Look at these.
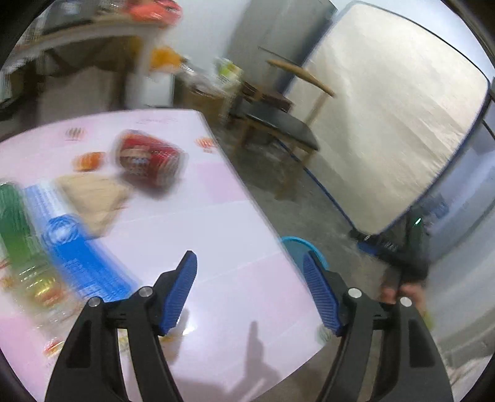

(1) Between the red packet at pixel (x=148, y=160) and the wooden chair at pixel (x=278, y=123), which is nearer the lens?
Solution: The closer one is the red packet.
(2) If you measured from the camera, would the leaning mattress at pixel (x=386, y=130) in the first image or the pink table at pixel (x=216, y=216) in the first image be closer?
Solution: Going with the pink table.
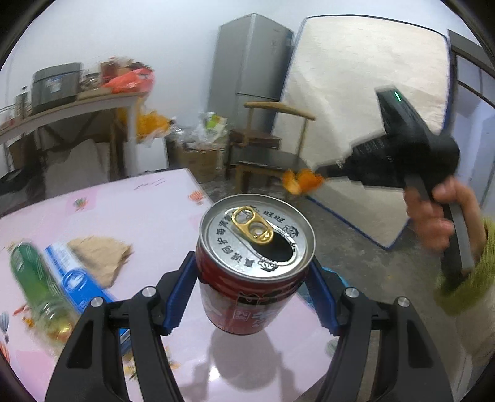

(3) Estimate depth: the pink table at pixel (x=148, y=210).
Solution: The depth is 35.0 centimeters.
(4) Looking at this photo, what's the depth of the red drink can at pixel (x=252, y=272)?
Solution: 8.1 centimeters, roughly.
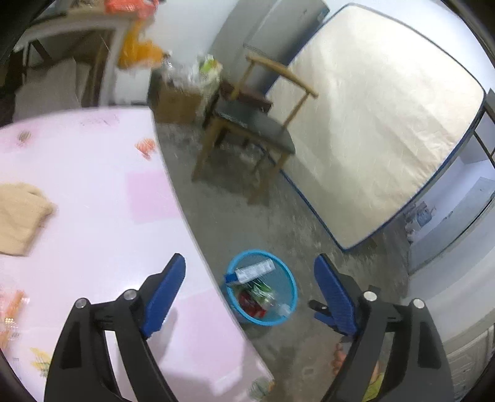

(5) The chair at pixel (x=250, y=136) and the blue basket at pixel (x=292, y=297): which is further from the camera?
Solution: The chair is deeper.
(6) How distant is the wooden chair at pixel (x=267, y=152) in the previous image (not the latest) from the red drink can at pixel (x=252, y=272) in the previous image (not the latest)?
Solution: It's about 109.1 centimeters.
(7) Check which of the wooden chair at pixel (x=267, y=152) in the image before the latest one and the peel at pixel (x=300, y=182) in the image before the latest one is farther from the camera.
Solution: The wooden chair, by depth.
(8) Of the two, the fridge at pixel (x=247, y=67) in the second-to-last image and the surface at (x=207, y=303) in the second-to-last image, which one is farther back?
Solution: The fridge at pixel (x=247, y=67) in the second-to-last image is further away.
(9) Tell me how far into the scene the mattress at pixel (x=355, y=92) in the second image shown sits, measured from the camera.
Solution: That's 108.0 centimeters.
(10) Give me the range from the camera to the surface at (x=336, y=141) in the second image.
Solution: It's roughly 131.7 centimeters from the lens.
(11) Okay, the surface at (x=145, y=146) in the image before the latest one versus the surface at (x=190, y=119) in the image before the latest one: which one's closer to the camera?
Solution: That would be the surface at (x=145, y=146) in the image before the latest one.
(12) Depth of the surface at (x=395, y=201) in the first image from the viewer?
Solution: That's 103.4 centimeters.
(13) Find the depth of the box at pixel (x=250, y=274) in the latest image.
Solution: 51.3 centimeters, roughly.
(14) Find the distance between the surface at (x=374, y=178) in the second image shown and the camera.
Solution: The surface at (x=374, y=178) in the second image shown sits about 18.6 centimeters away.
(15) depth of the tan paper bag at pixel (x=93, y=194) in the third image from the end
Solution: It's 18.7 centimeters away.
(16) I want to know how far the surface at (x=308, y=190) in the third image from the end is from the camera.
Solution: The surface at (x=308, y=190) in the third image from the end sits about 137.4 centimeters away.
